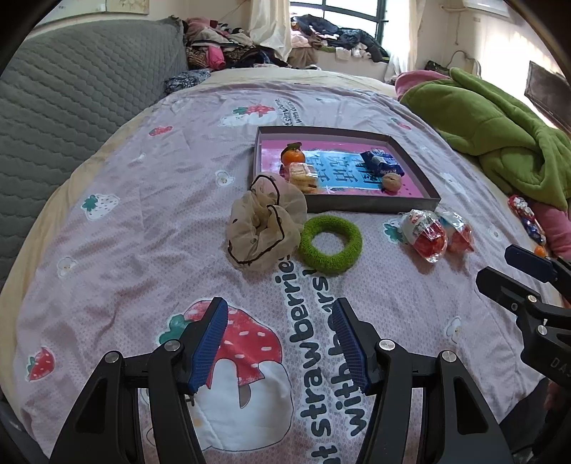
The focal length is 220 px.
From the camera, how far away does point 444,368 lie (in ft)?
0.178

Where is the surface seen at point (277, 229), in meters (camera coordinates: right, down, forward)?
(-0.004, -0.016, 0.224)

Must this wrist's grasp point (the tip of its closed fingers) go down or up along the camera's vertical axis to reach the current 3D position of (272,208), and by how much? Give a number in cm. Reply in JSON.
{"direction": "up", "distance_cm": 7.2}

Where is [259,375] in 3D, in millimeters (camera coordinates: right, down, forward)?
(-19, 111, 164)

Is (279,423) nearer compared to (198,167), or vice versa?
(279,423)

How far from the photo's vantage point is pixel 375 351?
72 mm

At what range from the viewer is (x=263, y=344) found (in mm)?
182

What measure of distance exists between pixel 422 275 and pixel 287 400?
20.1cm

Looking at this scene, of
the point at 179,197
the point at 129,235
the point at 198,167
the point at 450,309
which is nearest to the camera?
the point at 450,309

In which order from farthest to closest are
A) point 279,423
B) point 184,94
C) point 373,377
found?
point 184,94 > point 279,423 > point 373,377

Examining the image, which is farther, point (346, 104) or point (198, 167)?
point (346, 104)

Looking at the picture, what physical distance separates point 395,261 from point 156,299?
27.1cm

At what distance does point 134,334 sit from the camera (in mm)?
171

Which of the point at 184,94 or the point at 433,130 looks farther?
the point at 184,94

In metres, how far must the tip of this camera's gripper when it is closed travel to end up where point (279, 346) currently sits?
0.074

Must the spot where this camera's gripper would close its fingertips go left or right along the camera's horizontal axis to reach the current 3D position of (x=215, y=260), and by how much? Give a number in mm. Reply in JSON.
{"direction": "left", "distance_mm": 73}

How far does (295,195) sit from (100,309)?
0.259 metres

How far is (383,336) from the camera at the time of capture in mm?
179

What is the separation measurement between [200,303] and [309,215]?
17.4 cm

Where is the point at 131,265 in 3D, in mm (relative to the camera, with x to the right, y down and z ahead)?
(-182, 25, 222)

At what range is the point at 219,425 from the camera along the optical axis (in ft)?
0.439

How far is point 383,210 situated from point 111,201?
1.450 feet

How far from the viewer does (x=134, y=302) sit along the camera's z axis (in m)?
0.192

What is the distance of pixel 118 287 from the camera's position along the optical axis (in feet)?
0.656

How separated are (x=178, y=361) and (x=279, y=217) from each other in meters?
0.173

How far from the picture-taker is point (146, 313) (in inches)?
7.40

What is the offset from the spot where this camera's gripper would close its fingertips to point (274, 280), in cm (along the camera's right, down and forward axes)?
(-0.8, 0.2, 9.6)
